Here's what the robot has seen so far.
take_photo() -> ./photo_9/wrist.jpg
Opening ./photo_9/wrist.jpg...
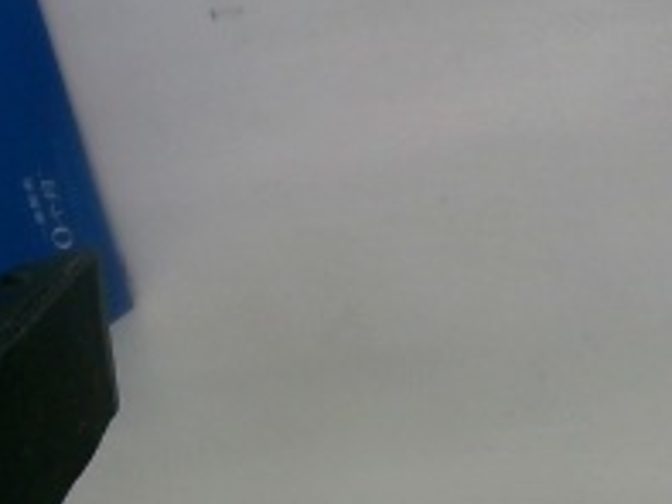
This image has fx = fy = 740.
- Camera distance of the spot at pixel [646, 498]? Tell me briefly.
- Close to 9.7 inches.
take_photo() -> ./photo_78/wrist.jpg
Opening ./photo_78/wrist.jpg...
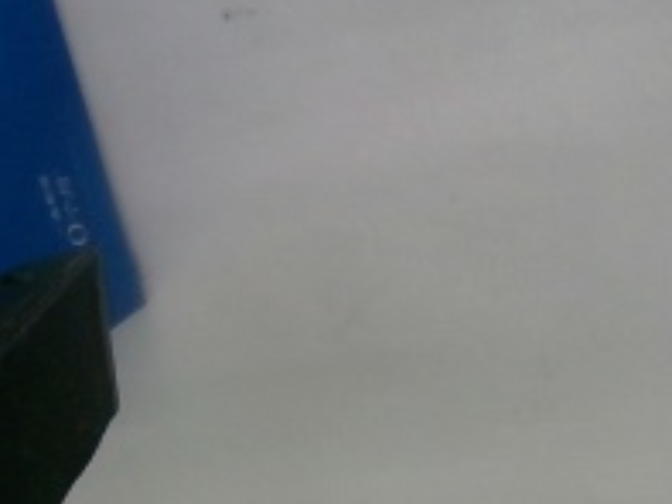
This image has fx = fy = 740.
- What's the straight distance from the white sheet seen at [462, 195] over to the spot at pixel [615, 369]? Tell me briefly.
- Best guess: 3.0 inches.
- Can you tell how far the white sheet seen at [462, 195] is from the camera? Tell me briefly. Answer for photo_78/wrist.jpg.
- Looks like 9.1 inches.
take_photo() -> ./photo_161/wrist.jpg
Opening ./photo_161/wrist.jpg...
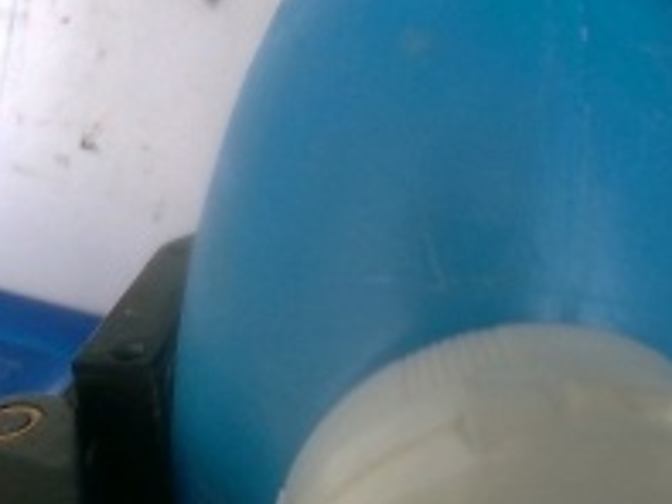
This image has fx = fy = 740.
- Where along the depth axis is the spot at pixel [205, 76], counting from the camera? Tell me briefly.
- Depth: 12.3 inches.
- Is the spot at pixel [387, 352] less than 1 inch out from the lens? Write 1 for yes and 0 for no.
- 0
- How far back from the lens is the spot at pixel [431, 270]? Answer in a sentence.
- It's roughly 2.9 inches from the lens.
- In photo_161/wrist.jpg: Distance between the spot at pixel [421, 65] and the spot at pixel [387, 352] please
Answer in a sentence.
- The distance is about 1.2 inches.
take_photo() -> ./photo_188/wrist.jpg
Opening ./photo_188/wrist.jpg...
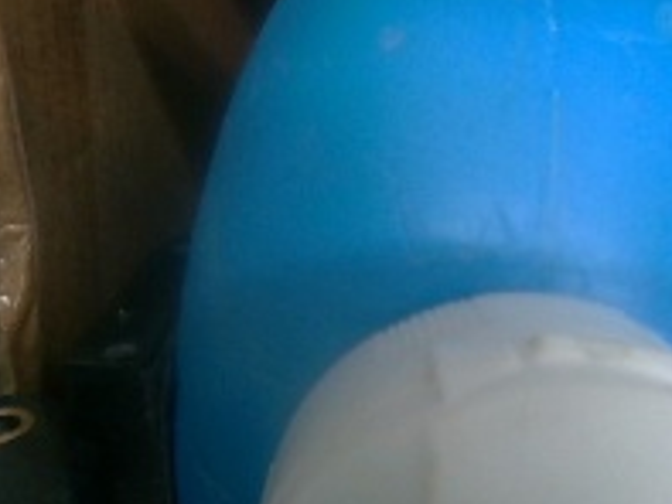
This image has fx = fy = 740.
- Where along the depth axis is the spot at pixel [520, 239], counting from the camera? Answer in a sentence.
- The camera is 2.4 inches from the spot at pixel [520, 239].
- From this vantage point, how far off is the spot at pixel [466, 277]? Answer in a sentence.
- That's 2.4 inches.
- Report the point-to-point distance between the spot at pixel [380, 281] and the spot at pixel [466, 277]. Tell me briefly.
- roughly 0.3 inches
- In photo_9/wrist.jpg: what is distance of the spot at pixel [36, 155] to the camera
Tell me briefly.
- Maybe 8.5 inches.
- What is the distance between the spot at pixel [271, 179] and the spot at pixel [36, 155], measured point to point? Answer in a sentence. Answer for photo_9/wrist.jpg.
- My estimate is 2.7 inches.
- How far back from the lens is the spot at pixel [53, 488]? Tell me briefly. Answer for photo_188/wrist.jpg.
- 2.5 inches.
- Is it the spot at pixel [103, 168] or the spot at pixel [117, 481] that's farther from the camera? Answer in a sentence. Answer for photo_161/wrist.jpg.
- It would be the spot at pixel [103, 168].
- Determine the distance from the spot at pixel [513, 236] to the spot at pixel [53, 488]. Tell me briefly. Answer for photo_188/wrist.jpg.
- 1.7 inches or so.
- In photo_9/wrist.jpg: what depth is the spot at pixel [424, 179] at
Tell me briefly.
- Approximately 9.0 inches.
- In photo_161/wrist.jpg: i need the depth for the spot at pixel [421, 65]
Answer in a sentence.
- The spot at pixel [421, 65] sits about 3.0 inches away.
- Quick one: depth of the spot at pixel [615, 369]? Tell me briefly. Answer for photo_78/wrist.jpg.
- Approximately 9.4 inches.
